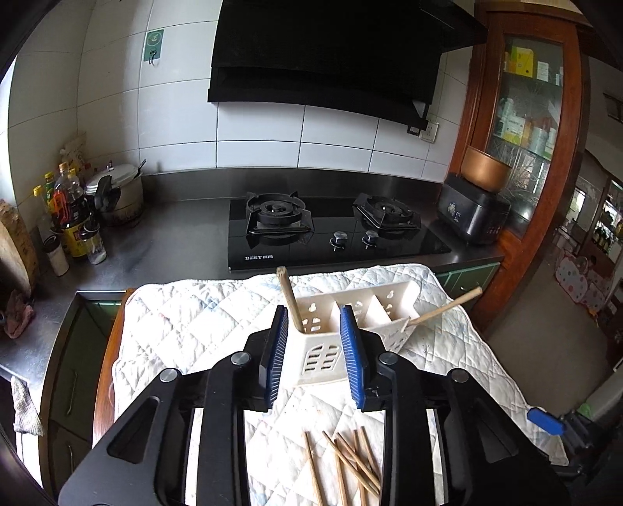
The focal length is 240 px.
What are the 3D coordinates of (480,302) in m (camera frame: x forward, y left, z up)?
(1.014, -0.867, -0.261)

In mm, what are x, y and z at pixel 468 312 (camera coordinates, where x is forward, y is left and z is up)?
(1080, -835, -328)

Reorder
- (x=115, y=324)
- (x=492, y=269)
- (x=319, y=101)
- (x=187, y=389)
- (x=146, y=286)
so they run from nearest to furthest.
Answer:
(x=187, y=389) → (x=115, y=324) → (x=146, y=286) → (x=319, y=101) → (x=492, y=269)

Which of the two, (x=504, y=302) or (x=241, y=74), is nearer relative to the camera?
(x=241, y=74)

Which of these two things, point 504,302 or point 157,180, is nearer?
point 157,180

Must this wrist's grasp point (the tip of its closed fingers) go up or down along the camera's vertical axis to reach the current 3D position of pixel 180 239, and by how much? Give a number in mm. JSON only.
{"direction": "up", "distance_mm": 72}

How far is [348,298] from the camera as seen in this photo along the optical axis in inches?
12.64

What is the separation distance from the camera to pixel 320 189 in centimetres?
101.1

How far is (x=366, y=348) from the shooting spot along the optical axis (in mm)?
88

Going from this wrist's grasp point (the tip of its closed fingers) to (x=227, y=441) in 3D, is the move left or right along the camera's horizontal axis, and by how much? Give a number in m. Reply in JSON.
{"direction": "left", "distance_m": 0.022}

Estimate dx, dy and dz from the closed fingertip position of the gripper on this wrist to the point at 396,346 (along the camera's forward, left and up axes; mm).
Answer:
(211, -129, -114)

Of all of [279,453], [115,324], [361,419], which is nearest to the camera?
[279,453]

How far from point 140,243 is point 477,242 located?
1238mm

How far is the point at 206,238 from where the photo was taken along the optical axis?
657 millimetres

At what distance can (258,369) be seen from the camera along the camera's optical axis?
0.253 feet

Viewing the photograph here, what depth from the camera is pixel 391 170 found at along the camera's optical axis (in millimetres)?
1076

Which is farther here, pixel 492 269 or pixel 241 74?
pixel 492 269

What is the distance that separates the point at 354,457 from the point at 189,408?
294 mm

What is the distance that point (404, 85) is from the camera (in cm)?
75.2

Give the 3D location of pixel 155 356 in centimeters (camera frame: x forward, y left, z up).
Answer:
(31.1, 26.6, -17.6)

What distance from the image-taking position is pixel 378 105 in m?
0.802

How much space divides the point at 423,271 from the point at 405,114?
69.0 cm

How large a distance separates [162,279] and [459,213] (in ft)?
3.455

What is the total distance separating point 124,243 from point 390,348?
76.7 centimetres

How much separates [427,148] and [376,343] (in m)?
1.243

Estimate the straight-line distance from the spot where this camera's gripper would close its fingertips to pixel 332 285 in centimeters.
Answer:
39.9

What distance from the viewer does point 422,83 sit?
754 millimetres
